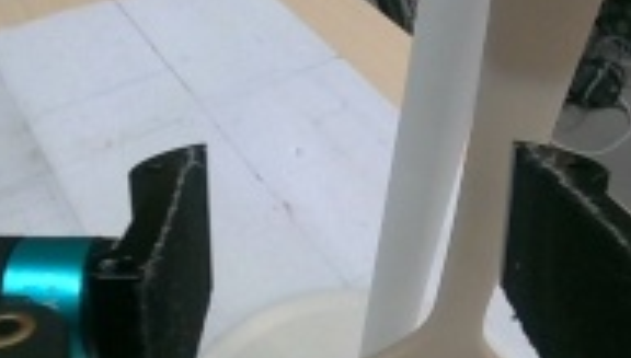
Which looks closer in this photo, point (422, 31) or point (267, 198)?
point (422, 31)

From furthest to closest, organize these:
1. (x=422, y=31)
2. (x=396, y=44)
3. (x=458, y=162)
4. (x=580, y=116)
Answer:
1. (x=580, y=116)
2. (x=396, y=44)
3. (x=458, y=162)
4. (x=422, y=31)

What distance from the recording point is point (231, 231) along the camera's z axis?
48.0cm

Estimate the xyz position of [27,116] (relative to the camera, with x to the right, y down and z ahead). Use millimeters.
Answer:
(-229, -50, 558)

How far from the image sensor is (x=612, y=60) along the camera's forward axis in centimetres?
169.6

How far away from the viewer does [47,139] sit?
1.774 feet

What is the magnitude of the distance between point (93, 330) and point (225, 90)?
1.708 ft

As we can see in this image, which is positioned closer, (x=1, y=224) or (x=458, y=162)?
(x=458, y=162)

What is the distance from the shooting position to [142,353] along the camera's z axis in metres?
0.07

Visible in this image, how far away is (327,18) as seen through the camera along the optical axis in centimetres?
67.1

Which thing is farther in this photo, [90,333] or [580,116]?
[580,116]

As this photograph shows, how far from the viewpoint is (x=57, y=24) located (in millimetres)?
647

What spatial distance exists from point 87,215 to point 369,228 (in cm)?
19.4

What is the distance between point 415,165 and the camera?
19.9 centimetres

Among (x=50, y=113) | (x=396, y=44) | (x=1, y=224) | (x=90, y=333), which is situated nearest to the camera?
(x=90, y=333)

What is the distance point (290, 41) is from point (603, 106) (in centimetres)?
119.8

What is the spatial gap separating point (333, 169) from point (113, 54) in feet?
0.77

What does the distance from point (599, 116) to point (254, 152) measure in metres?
1.27

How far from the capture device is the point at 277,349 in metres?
0.41

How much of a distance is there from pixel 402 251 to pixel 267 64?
40.6cm

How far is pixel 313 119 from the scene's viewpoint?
0.56m

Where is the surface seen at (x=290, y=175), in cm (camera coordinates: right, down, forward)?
(-1.8, -0.2, 51.7)

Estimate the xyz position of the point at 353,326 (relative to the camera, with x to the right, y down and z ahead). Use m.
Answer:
(0.022, 0.085, 0.416)
